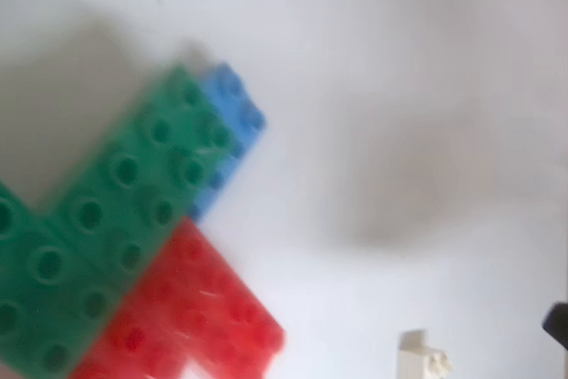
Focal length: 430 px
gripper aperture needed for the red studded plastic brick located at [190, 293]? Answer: Approximately 3.0 cm
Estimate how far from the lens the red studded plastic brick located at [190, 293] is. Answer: Approximately 14.1 cm
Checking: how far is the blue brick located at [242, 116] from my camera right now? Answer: Approximately 17.0 cm
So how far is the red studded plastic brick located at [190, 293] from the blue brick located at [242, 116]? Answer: Approximately 7.1 cm
